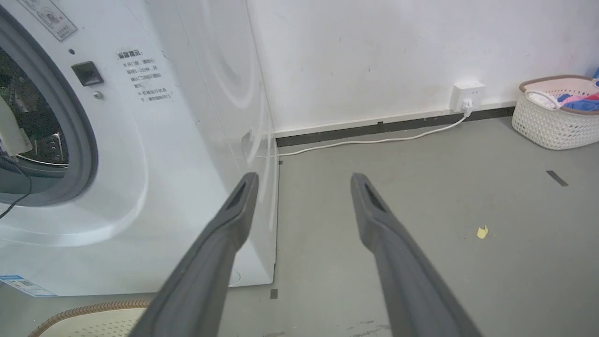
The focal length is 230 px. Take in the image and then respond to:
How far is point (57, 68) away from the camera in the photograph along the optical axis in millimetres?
228

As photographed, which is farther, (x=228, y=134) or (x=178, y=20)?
(x=228, y=134)

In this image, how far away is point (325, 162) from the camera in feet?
2.783

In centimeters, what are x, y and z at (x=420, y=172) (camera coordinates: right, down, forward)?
(39.5, -3.6, 75.2)

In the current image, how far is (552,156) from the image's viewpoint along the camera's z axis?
722 millimetres

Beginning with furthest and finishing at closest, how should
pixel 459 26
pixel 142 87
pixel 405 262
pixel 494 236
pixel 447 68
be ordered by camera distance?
pixel 447 68 → pixel 459 26 → pixel 494 236 → pixel 142 87 → pixel 405 262

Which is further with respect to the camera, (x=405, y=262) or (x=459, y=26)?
(x=459, y=26)

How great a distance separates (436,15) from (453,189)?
523 mm

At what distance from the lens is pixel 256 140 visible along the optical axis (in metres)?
0.539

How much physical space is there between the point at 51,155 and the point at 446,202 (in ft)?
2.982

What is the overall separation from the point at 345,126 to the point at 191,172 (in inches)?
27.77

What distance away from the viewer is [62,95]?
9.51 inches

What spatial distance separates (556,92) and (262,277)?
1089 mm

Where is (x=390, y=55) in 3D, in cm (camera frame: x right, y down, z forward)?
(29.1, -41.3, 74.2)

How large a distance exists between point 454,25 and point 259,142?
0.703 m

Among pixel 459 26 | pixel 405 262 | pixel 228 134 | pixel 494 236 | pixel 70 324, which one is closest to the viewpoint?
pixel 405 262

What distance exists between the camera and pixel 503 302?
0.453 meters

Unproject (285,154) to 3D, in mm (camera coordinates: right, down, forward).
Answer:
(-58, -114, 909)

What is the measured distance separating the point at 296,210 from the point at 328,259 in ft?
0.619

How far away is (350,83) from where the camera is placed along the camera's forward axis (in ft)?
2.599

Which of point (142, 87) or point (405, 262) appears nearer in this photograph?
point (405, 262)

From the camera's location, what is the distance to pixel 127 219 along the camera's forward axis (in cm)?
35.6

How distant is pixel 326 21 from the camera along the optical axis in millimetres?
673
